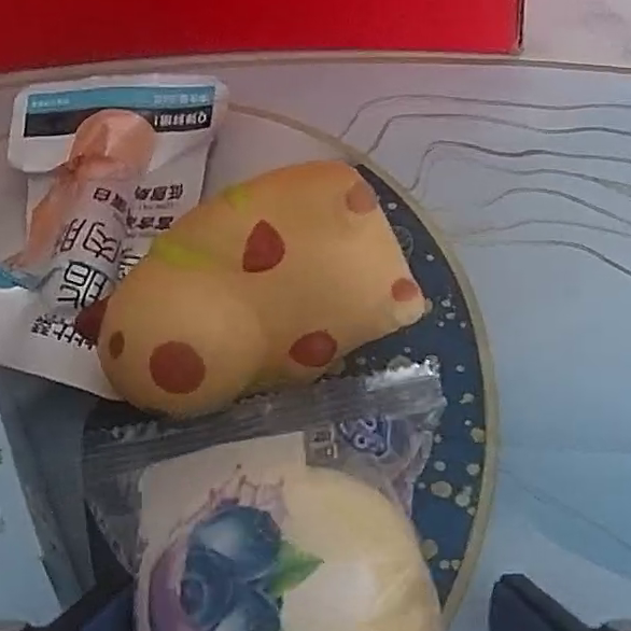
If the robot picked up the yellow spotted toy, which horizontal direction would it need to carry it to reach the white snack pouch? left
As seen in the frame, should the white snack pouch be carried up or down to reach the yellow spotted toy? down
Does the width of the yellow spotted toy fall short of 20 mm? nope
